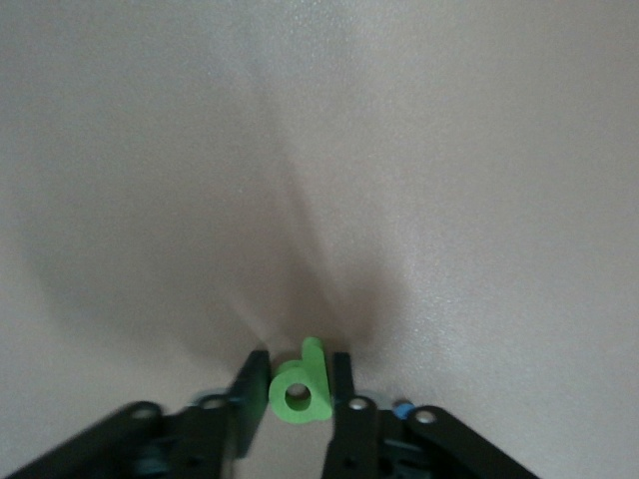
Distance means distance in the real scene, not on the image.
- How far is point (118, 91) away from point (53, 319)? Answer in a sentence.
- In the real scene, point (118, 91) and point (53, 319) are separated by 9.1 centimeters, point to point.
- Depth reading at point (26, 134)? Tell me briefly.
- The z-distance from the camera to point (26, 134) is 13.7 centimeters.
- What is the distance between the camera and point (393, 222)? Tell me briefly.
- The distance from the camera to point (393, 222) is 14.6 centimeters.
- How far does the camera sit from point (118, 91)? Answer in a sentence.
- In this image, the depth of point (118, 91) is roughly 13.6 centimeters.
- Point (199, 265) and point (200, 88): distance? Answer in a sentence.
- The real-world distance between point (199, 265) and point (200, 88) is approximately 6.5 centimeters.
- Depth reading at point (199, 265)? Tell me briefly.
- By my estimate, point (199, 265) is 14.7 centimeters from the camera.
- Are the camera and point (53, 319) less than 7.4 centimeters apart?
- Nope
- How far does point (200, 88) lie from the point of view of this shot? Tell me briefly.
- The camera's distance to point (200, 88) comes out to 13.6 centimeters.
